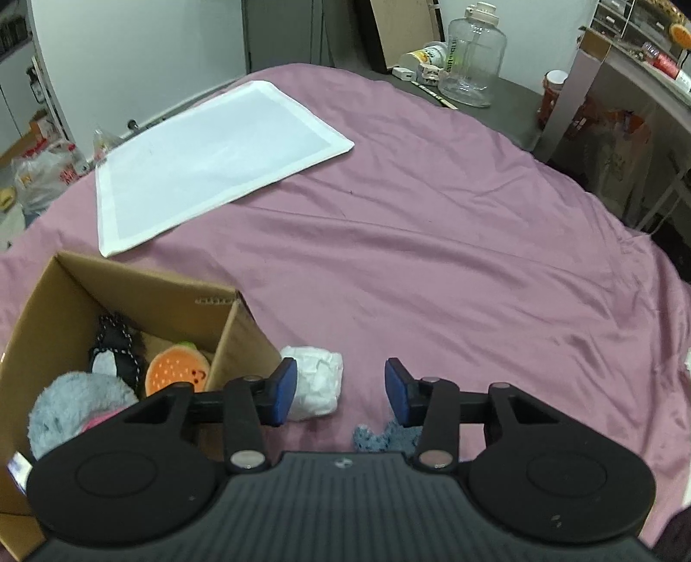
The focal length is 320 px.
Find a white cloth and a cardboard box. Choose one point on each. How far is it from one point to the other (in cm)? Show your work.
White cloth: at (320, 367), depth ≈ 18.1 cm
Cardboard box: at (68, 282), depth ≈ 16.4 cm
Offset in the image plane ≈ 18.5 cm
Depth offset = 18.1 − 16.4 = 1.7 cm
Distance = √(offset in the image plane² + depth offset²) = √(18.5² + 1.7²) = 18.6 cm
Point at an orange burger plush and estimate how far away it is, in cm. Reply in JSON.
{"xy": [181, 363], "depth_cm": 17.2}
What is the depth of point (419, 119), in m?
0.390
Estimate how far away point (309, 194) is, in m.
0.301
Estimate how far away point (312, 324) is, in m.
0.227
